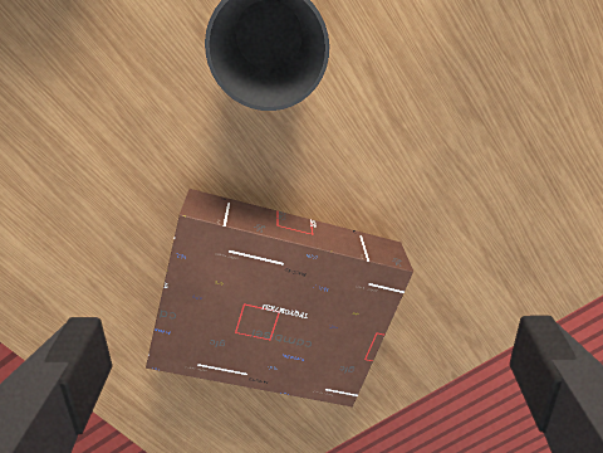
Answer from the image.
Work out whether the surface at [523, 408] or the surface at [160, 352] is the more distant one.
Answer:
The surface at [523, 408].
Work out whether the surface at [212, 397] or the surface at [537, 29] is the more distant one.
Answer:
The surface at [212, 397].
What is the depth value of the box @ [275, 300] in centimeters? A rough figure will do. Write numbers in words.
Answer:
Forty-eight centimetres.
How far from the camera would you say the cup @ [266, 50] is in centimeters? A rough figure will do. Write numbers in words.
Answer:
Forty-four centimetres.
